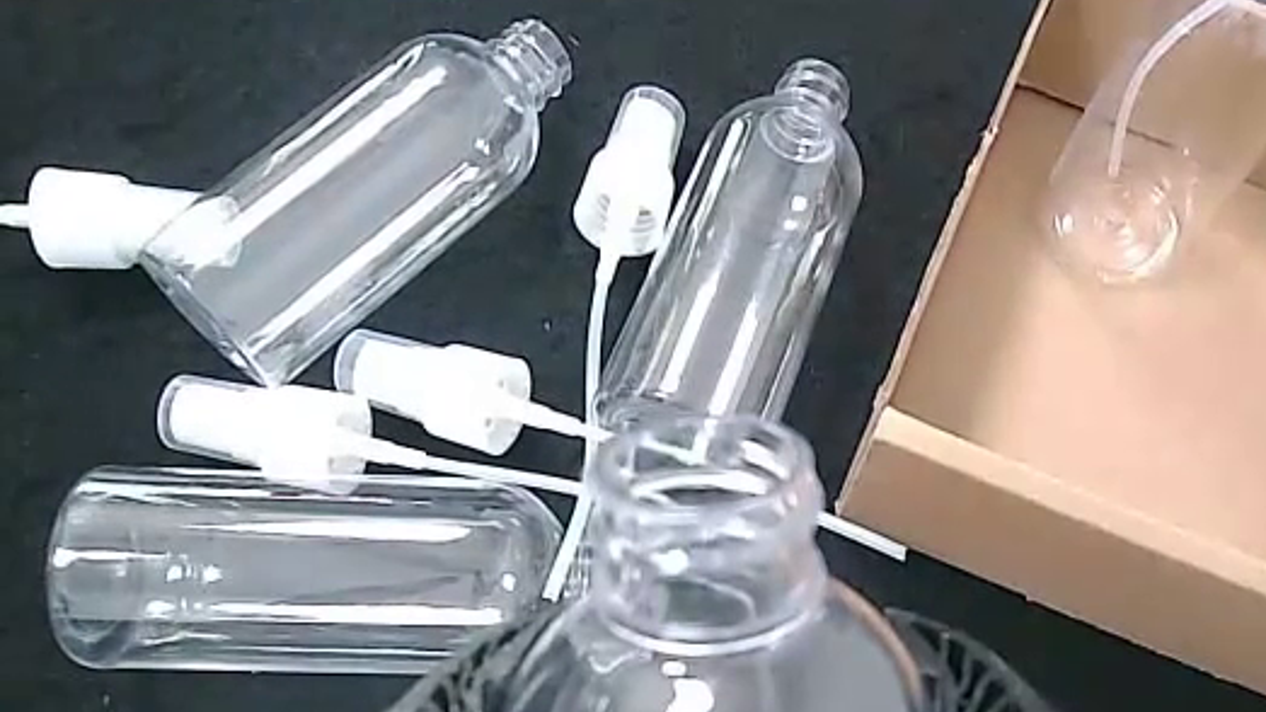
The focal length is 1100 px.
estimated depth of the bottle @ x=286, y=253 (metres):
0.248
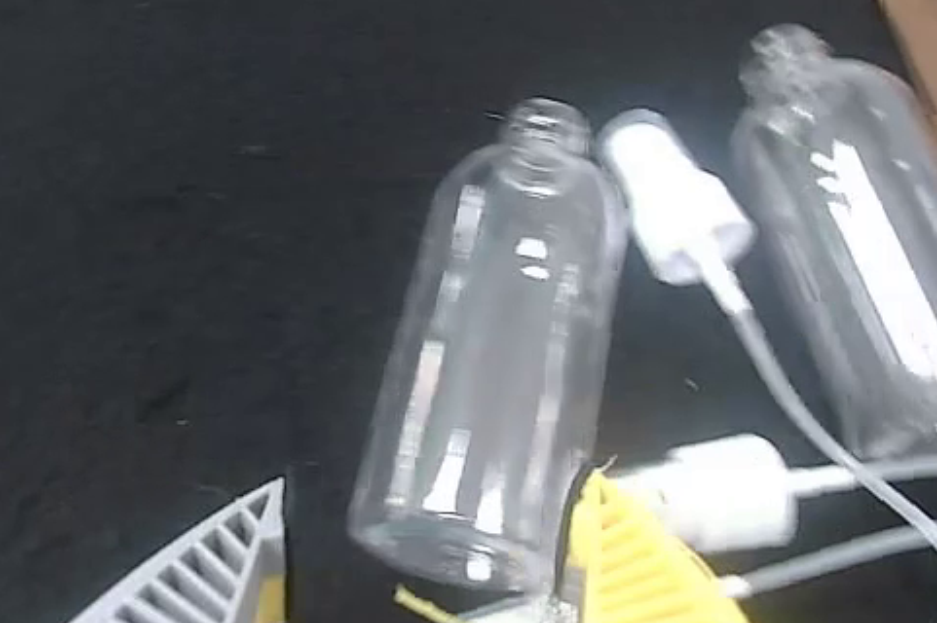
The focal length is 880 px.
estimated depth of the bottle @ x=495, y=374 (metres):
0.181
